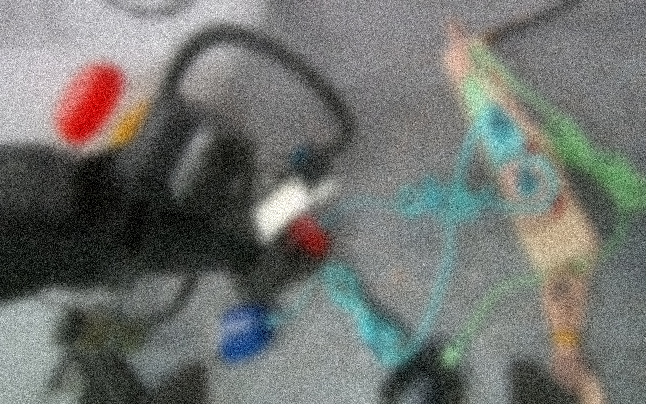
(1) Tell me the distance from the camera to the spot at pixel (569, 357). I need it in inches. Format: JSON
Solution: {"result_in": 8.9}
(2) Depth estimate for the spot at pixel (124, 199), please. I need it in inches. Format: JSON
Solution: {"result_in": 8.6}
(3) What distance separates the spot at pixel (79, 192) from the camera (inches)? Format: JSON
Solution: {"result_in": 8.5}
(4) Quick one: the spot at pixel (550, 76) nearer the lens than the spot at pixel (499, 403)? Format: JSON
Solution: {"result": false}
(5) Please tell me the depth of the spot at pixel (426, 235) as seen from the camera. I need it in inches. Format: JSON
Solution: {"result_in": 13.3}
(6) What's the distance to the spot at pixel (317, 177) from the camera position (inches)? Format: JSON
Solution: {"result_in": 12.2}
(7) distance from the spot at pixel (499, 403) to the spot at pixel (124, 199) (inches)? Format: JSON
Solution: {"result_in": 12.2}
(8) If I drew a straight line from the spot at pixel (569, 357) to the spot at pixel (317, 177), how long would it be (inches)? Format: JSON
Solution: {"result_in": 9.5}
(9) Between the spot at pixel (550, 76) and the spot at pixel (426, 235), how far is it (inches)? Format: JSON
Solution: {"result_in": 8.0}
